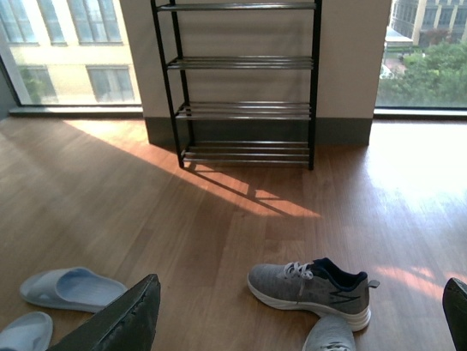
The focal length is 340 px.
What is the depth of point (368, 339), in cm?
63.5
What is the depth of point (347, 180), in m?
1.141
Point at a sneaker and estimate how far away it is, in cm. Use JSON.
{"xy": [317, 287], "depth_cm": 66.7}
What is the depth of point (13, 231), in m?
0.920
